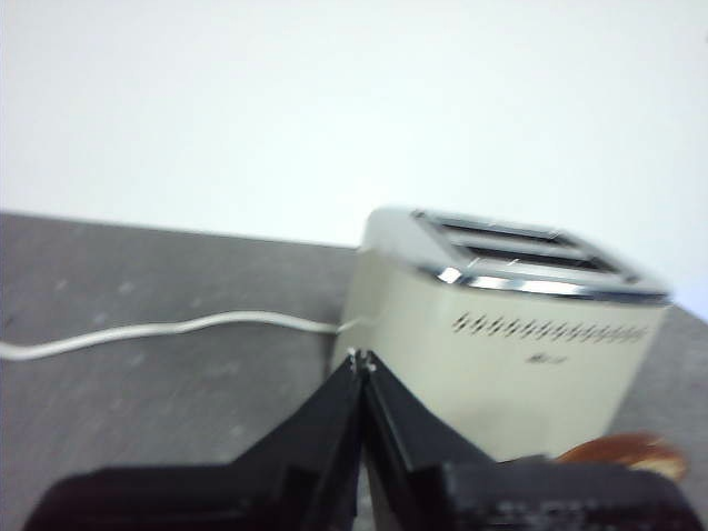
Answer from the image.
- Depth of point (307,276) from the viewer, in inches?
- 28.1 in, roughly.
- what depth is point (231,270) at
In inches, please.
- It's roughly 26.7 in from the lens.
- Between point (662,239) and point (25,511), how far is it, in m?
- approx 1.145 m
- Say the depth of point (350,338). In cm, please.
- Close to 42.6 cm.
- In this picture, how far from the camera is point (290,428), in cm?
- The camera is 9.1 cm from point (290,428).
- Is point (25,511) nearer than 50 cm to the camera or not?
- yep
